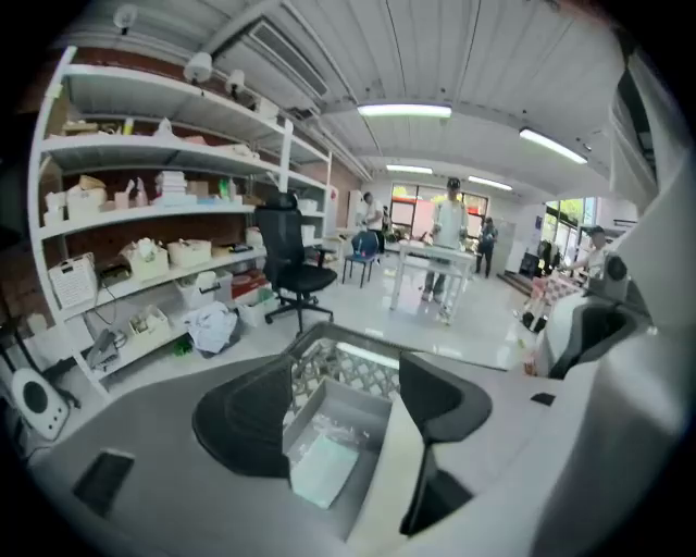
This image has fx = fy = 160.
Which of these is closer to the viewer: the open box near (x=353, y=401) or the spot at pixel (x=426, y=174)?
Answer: open box near (x=353, y=401)
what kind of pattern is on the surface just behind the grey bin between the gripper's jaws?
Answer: a diamond lattice pattern
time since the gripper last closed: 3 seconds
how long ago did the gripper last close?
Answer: it last closed 3 seconds ago.
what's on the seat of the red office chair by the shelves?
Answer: the office chair by the shelves is black, not red, and its seat looks empty.
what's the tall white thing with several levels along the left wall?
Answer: it's a storage shelving unit.
